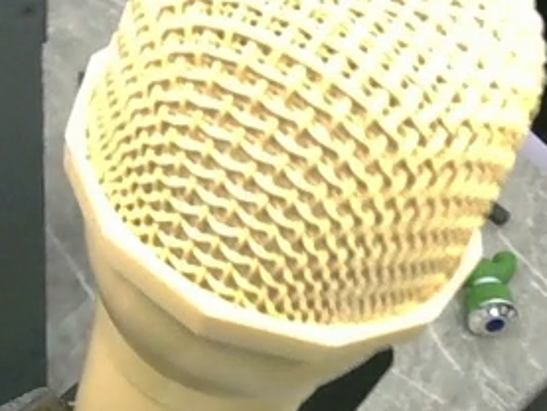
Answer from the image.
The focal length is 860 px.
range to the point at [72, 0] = 75.6 cm
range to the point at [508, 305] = 63.2 cm
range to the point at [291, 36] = 8.0 cm
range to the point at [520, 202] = 77.1 cm
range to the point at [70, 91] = 68.6 cm
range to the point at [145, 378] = 10.7 cm
